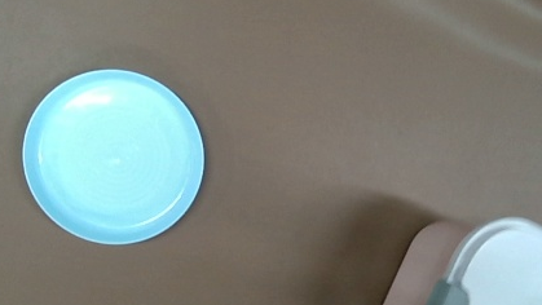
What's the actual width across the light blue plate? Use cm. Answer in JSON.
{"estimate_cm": 18}
